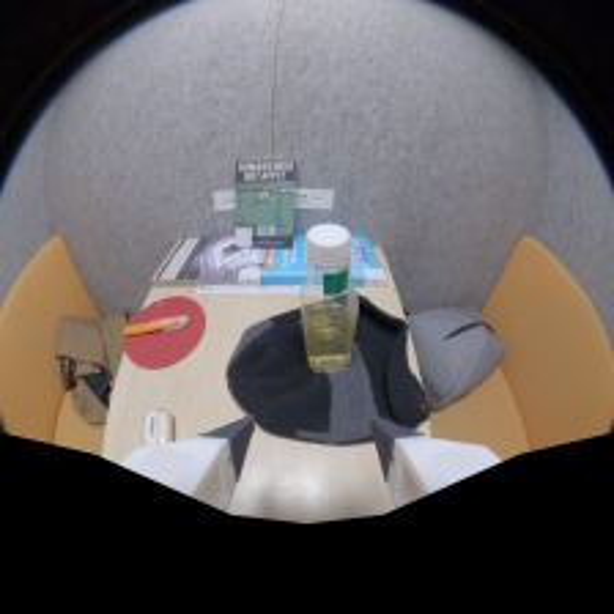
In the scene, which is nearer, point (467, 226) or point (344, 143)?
point (344, 143)

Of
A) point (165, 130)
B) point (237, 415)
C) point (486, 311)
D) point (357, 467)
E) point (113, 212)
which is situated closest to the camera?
point (357, 467)

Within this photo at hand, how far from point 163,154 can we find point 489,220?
938 millimetres

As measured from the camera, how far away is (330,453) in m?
0.250

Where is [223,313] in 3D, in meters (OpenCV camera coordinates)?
(-0.151, 0.009, 0.416)

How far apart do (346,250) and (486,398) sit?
0.734m

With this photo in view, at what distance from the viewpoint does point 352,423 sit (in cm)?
25.5

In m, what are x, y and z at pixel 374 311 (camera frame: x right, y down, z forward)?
(0.102, 0.004, 0.356)

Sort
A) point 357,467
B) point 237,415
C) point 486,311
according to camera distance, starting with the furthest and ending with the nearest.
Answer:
point 486,311 > point 237,415 > point 357,467

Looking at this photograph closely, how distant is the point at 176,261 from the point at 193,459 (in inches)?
21.25

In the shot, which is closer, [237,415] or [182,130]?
[237,415]

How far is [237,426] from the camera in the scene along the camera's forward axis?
106mm

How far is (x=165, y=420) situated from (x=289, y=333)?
212 millimetres

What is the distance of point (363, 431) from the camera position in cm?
24.7

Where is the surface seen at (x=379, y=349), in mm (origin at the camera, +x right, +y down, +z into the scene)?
(107, 60, 340)

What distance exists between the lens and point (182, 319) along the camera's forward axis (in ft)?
1.246

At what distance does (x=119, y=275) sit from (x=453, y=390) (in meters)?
1.092

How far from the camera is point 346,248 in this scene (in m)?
0.197

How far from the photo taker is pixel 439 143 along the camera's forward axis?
410 millimetres

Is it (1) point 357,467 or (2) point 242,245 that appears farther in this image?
(2) point 242,245

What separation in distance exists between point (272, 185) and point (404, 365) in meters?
0.440

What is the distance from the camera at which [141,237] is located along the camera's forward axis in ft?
1.835

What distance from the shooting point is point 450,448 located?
71 mm
